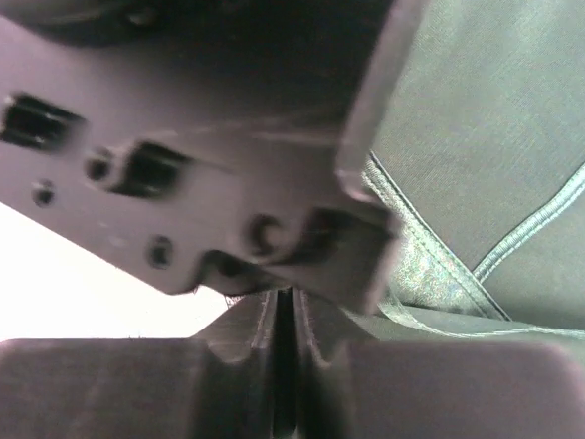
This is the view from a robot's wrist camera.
Which is the more faraway one, the point at column 440, row 106 or the point at column 283, row 305? Format: JSON Answer: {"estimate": "point at column 440, row 106"}
Guess how far the point at column 548, row 33 is from the lens. I need it in cm. Format: JSON Answer: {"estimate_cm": 15.0}
which is nearer, the point at column 316, row 323 or the point at column 301, row 90
Format: JSON Answer: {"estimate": "point at column 301, row 90"}
Is the point at column 303, row 97 or is the point at column 436, row 92 the farther one from the camera? Format: JSON Answer: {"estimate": "point at column 436, row 92"}
Please compute the straight-line distance between the point at column 436, row 92 and the point at column 316, row 323. I need it in cm. Format: JSON Answer: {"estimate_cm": 10.7}
